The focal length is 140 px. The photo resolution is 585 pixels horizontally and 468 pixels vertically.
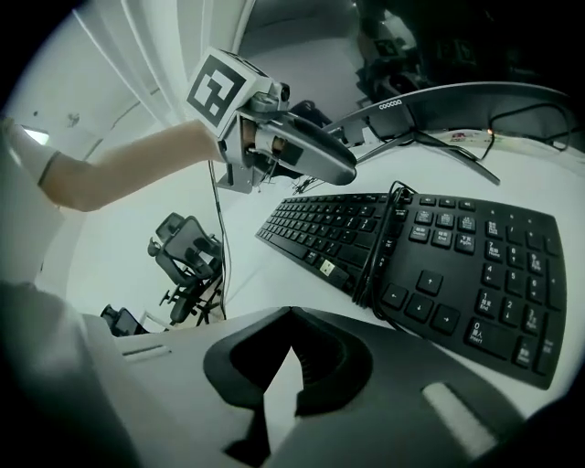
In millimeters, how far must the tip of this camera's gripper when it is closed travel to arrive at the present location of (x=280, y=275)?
99

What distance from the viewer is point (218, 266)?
1.49m

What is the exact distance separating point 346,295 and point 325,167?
0.409 feet

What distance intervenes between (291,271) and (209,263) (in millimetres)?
1601

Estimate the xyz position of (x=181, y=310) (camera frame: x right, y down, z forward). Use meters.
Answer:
(-1.327, 0.875, 1.262)

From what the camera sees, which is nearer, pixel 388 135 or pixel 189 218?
pixel 388 135

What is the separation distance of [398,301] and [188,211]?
2.36 meters

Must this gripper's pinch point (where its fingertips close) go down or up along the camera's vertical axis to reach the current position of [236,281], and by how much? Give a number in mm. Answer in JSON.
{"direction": "down", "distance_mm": 42}

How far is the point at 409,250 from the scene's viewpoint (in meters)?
0.09

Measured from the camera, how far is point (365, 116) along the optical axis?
8.04 inches

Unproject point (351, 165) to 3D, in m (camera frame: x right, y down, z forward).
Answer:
(0.058, -0.070, 0.120)

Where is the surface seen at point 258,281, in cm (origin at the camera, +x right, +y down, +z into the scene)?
(-6.0, 7.6, 22.9)

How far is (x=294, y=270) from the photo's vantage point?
0.19 m

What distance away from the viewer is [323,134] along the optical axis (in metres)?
0.14

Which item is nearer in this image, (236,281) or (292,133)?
(292,133)

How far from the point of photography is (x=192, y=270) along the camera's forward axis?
1406 millimetres

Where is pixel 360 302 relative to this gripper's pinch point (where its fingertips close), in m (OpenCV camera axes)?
(0.060, -0.002, -0.011)

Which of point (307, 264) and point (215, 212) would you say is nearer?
point (307, 264)

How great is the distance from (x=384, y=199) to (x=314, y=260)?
0.11m

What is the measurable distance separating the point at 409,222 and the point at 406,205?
22 mm

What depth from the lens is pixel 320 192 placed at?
12.60 inches

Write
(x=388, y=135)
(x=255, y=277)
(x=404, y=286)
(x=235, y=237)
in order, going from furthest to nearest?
(x=235, y=237) > (x=388, y=135) > (x=255, y=277) > (x=404, y=286)

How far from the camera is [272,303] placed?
0.17 m

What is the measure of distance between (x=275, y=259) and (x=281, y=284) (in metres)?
0.06

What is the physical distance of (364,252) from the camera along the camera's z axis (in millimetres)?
122

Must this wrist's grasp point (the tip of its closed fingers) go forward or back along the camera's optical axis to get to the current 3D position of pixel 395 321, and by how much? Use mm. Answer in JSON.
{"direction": "back", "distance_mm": 33}

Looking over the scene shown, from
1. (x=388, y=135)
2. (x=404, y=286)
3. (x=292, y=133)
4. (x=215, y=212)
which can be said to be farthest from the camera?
(x=215, y=212)
